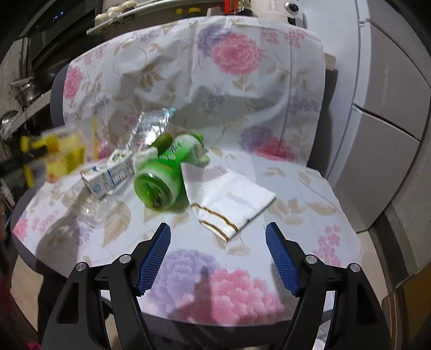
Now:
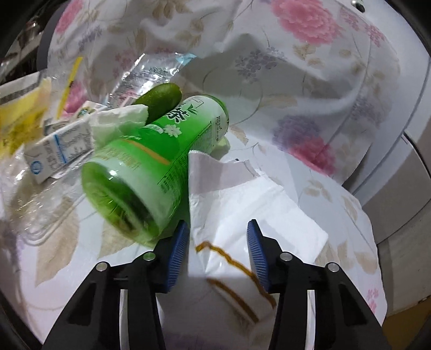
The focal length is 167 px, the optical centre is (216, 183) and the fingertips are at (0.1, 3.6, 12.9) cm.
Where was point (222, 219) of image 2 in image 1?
[206, 196]
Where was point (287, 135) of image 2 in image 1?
[250, 142]
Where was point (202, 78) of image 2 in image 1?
[184, 121]
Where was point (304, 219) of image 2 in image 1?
[257, 189]
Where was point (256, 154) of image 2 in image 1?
[227, 161]
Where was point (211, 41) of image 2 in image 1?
[182, 97]
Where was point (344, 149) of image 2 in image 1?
[295, 138]
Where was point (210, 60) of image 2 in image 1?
[185, 109]
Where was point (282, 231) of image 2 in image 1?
[241, 196]
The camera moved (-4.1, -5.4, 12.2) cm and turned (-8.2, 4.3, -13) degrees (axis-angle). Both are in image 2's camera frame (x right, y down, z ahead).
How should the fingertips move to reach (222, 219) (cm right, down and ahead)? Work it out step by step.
In image 1: (206, 196)
Lens distortion: small
With the camera's turn undone = (206, 196) rotated by (8.2, -4.3, 13) degrees = (193, 168)
Shift in y = 168 - 219 = -51 px
Pixels from centre = 168 - 183 = -15 px
Depth = (focal length * move down - pixels from centre * move ahead) / shift = (167 * (-5.4) - (-15) * 12.2) / (-51) = (-901.8 - (-183)) / (-51) = -718.8 / (-51) = 14.1 cm
Right of the camera = (x - centre x) * depth / focal length = (222 - 216) * 14.1 / 167 = 0.5 cm
Down from the camera = (y - centre y) * depth / focal length = (219 - 183) * 14.1 / 167 = 3.0 cm
Offset = (right, down, depth) - fingertips = (0.5, 3.0, 14.1) - (0.1, 3.6, 12.9) = (0.4, -0.6, 1.2) cm
Between the fingers? maybe
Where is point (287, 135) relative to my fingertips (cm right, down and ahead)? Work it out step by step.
In image 1: (250, 142)
Lens distortion: too large to triangulate
Estimated depth: about 25.0 cm
Right of the camera: about 11.6 cm
Down from the camera: about -7.9 cm
Offset = (right, down, depth) - fingertips = (11.6, -7.9, 25.0) - (0.1, 3.6, 12.9) = (11.5, -11.5, 12.1) cm
Between the fingers? no
